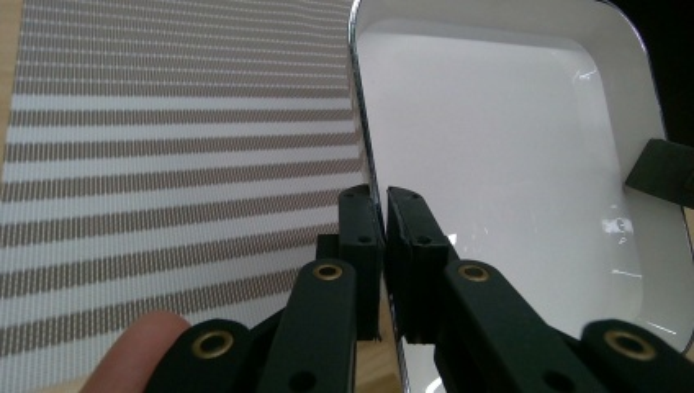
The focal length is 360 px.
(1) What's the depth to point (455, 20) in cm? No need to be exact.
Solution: 16
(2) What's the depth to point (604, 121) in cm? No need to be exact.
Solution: 17
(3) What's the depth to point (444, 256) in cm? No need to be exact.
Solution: 7
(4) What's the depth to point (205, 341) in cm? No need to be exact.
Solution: 6
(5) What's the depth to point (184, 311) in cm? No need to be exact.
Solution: 16
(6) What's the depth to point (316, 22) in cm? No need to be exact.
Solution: 32
